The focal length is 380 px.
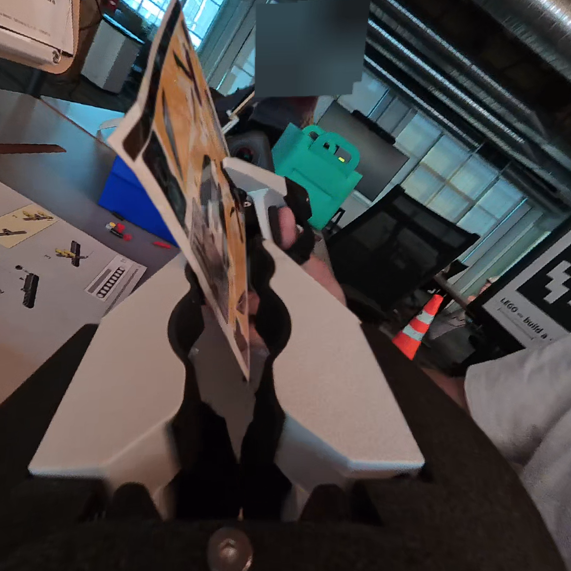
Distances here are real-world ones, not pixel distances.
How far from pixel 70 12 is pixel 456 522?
551mm

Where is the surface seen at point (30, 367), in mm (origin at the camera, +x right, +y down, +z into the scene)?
(-166, 54, 223)

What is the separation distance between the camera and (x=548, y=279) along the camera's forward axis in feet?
2.685

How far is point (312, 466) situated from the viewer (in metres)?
0.069

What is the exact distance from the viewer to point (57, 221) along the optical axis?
38.0cm

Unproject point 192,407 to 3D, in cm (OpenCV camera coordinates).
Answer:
(-1.9, 2.5, 7.3)

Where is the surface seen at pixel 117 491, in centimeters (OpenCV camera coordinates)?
(-2.7, 3.3, 5.7)

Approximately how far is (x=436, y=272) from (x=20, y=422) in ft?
4.506

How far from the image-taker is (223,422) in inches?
12.14

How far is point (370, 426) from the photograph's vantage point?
0.073 meters

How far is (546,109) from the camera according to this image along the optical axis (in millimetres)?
5471

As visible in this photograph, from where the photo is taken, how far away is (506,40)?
4.957 m

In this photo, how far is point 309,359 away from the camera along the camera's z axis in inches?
3.41

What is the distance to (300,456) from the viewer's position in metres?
0.069
